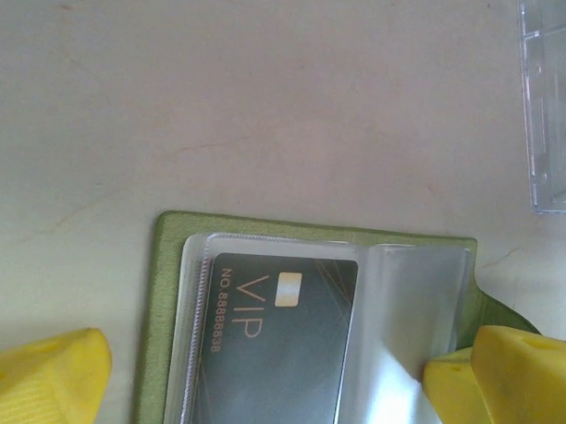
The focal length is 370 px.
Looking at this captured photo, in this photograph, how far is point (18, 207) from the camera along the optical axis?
0.298 feet

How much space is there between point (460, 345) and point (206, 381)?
0.446 feet

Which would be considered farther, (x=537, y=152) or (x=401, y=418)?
(x=537, y=152)

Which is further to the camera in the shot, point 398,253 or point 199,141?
point 398,253

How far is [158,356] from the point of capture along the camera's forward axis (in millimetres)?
112

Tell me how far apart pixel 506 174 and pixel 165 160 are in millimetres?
181

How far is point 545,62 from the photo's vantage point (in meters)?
0.20

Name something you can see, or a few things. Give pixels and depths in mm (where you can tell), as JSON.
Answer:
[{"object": "clear plastic tray", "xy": [550, 100]}, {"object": "green cover", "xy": [163, 303], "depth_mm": 111}, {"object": "black VIP credit card", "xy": [274, 358], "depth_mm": 122}]

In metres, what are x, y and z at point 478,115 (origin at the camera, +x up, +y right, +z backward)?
(0.048, 0.098, -0.180)

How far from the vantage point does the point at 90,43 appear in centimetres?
9.5

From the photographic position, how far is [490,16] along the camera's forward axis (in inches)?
6.96

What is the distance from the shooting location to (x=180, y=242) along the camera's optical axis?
11.1cm

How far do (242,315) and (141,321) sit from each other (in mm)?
30

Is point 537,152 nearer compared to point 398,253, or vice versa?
point 398,253

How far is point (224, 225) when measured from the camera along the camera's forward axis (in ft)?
0.38

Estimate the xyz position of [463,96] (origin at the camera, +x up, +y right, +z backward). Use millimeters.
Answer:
(55, 87, -173)

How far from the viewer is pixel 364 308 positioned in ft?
0.48

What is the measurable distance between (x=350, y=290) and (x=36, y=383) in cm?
9.7
